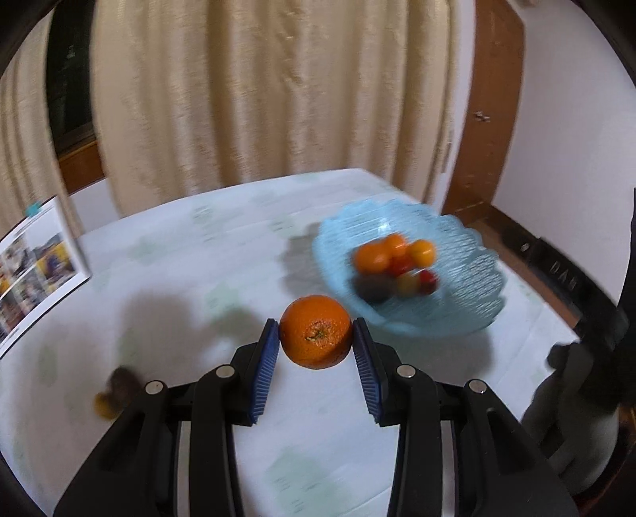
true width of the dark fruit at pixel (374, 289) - 3.1 cm
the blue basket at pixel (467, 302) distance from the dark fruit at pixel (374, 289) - 11.6 cm
